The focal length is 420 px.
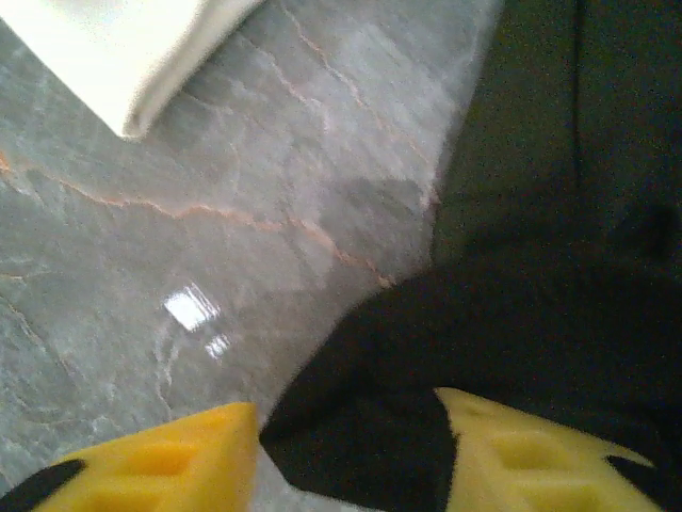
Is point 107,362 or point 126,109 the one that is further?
point 107,362

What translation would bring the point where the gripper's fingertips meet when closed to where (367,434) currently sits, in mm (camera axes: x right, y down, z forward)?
(6, 7, 4)

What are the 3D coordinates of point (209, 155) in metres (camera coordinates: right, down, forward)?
(-0.034, -0.027, 0.113)

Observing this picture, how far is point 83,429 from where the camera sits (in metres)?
0.123

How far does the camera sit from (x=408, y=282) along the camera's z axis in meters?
0.110

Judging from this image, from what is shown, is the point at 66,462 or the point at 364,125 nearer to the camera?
the point at 66,462

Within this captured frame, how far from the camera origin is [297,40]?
10.9cm

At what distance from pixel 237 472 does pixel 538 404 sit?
71 mm

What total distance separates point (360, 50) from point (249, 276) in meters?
0.066

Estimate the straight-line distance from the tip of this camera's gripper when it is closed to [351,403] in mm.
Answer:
7

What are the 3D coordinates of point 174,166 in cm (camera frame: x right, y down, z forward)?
(-4.4, -2.5, 11.4)

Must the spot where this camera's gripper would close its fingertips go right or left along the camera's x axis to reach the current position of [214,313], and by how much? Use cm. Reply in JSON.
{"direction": "left", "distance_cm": 3.5}

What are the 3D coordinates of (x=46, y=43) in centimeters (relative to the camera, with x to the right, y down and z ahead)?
(-6.5, -4.8, 9.4)

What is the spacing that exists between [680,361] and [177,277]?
12.8cm

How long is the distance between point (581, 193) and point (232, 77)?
93mm

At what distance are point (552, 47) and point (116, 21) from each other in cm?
10.1

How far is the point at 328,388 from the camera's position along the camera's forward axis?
10.0 centimetres

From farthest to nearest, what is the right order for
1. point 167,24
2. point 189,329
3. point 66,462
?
point 189,329
point 167,24
point 66,462

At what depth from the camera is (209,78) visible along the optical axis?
111mm

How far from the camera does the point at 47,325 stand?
0.396 ft

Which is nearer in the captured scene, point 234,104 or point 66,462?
point 66,462

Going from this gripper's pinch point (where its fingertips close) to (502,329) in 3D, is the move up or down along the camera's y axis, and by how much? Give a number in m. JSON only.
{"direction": "up", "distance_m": 0.017}

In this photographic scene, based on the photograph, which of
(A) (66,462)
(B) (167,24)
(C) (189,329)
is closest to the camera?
(A) (66,462)

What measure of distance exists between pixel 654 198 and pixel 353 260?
75 mm

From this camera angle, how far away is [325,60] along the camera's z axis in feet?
0.357

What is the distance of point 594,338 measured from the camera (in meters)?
0.099

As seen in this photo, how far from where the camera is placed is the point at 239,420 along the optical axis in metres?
0.078
